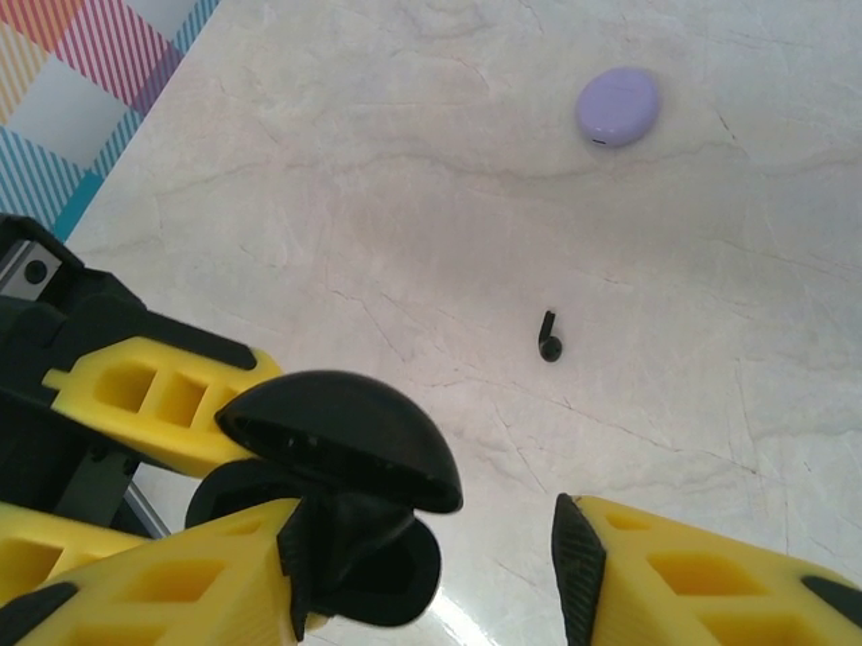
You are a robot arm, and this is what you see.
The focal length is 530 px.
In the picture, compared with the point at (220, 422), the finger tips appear lower.
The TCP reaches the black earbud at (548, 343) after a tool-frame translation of 3 in to the right, 3 in down and 8 in forward.
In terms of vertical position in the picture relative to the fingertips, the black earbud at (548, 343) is further up.
